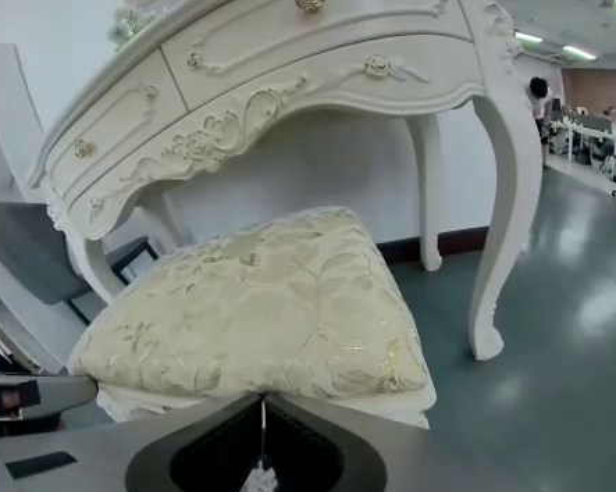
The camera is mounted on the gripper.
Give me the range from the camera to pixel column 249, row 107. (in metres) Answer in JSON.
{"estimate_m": 0.252}

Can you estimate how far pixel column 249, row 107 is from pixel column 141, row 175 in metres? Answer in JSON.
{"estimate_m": 0.208}

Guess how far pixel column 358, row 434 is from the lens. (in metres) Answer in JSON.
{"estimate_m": 0.056}

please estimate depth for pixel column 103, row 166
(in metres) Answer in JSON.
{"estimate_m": 0.265}

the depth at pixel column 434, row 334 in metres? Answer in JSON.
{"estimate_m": 0.532}

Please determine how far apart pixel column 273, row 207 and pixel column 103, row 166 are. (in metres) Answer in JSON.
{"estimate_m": 0.533}

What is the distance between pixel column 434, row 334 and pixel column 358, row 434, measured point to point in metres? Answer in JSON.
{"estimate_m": 0.614}

